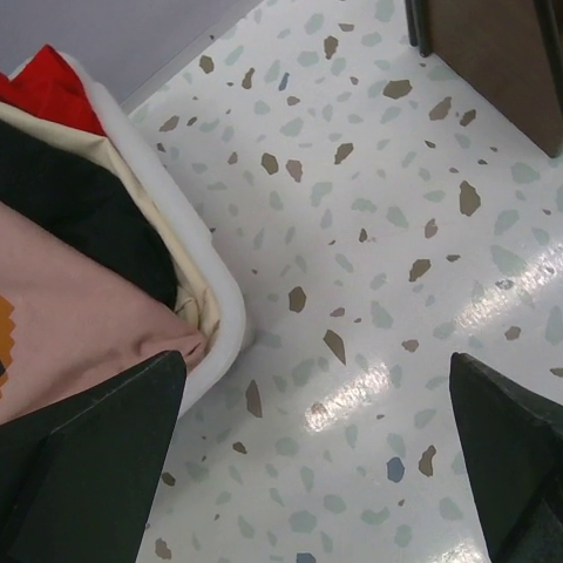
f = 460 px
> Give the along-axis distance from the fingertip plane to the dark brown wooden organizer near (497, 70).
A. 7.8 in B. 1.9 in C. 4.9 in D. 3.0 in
A.
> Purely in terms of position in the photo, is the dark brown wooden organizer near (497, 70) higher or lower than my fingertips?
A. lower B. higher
B.
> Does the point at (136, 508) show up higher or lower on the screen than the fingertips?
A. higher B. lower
B.
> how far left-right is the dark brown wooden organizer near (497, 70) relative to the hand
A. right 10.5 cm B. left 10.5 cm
A.
